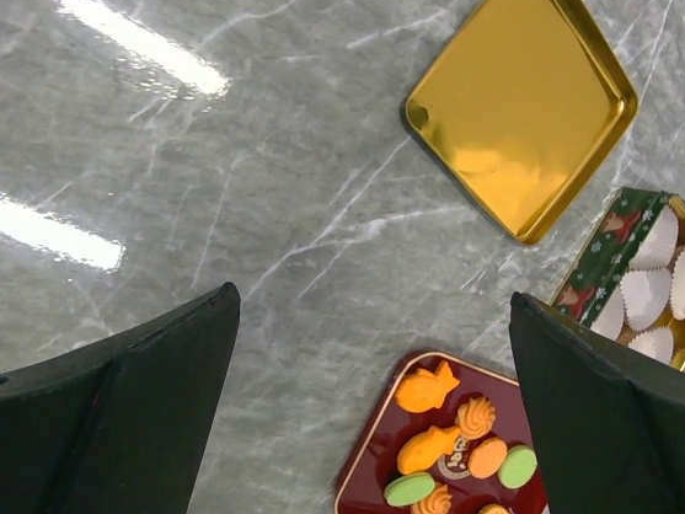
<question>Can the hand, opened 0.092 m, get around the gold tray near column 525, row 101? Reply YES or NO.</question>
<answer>NO</answer>
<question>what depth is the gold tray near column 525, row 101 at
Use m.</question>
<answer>0.399 m</answer>
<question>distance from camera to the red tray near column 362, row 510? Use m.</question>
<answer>0.419 m</answer>
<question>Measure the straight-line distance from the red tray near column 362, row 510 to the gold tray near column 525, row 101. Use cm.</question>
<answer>37.9 cm</answer>
